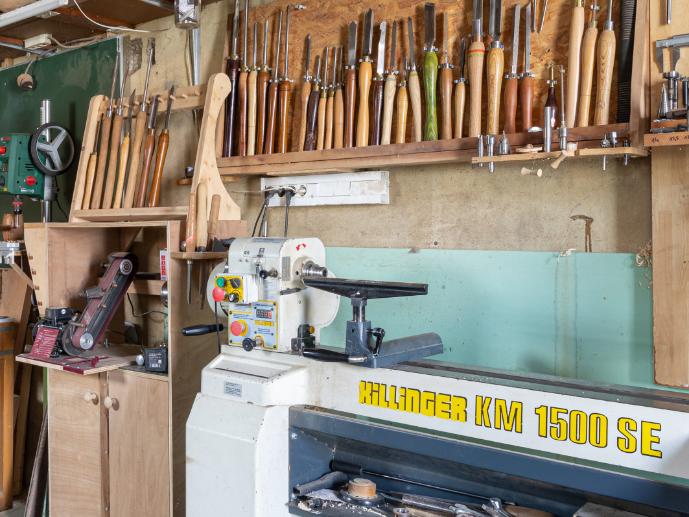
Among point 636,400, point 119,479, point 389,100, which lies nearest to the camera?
point 636,400

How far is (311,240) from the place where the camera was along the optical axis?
7.16ft

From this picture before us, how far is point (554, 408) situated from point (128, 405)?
1733 millimetres

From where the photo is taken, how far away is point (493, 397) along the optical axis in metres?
1.65

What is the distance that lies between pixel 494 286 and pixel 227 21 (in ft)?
4.97

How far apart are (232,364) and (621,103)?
123 centimetres

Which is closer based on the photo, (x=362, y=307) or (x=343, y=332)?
(x=362, y=307)

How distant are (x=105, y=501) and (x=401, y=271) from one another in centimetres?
143

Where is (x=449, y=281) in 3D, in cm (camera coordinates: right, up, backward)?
(32, -7, -241)

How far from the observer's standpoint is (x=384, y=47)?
7.97ft

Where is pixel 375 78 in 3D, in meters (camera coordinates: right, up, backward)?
(0.10, 0.57, -2.42)

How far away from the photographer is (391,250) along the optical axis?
255 cm

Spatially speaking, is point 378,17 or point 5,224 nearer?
point 378,17

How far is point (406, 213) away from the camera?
2.51m

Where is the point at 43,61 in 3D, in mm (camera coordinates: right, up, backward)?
(-1510, 987, -3743)

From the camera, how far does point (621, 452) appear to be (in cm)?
150

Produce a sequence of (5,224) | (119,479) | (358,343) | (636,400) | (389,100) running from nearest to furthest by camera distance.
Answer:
(636,400) < (358,343) < (389,100) < (119,479) < (5,224)

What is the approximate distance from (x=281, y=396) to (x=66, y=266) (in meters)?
1.60

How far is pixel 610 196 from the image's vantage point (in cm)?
209

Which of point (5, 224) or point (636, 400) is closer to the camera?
point (636, 400)

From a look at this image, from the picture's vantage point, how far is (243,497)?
1.92 metres

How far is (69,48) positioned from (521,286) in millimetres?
2507

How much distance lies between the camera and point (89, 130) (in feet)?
10.4
